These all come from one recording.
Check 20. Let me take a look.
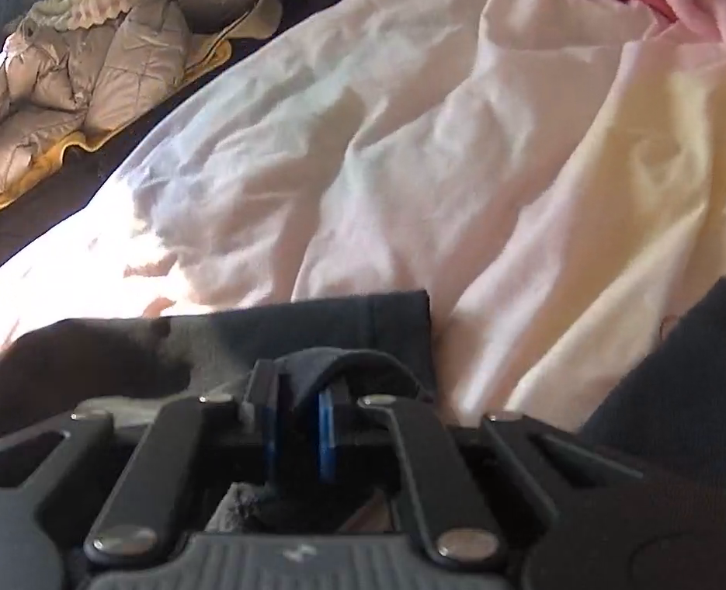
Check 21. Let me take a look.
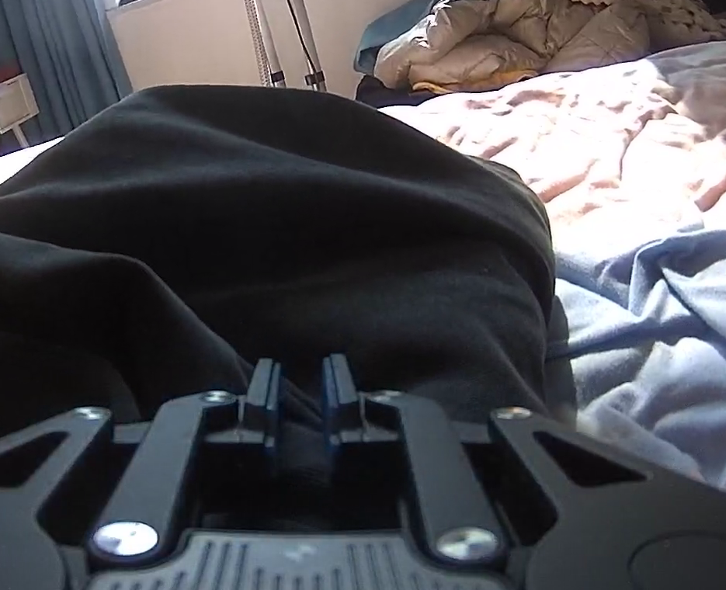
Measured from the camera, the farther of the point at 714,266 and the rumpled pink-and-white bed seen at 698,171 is the rumpled pink-and-white bed seen at 698,171.
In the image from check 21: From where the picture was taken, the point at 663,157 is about 39.5 cm away.
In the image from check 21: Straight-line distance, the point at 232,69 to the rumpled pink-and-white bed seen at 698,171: 160.2 cm.
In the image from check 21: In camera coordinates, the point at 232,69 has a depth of 168.6 cm.
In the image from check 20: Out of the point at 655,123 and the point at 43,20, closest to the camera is the point at 655,123.
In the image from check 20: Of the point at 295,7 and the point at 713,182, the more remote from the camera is the point at 295,7.
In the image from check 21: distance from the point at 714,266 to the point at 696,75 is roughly 35.6 cm
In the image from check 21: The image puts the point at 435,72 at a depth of 114.1 cm.
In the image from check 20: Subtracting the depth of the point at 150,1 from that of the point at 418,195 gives -54.3 cm.
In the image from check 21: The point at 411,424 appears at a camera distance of 8.7 cm.
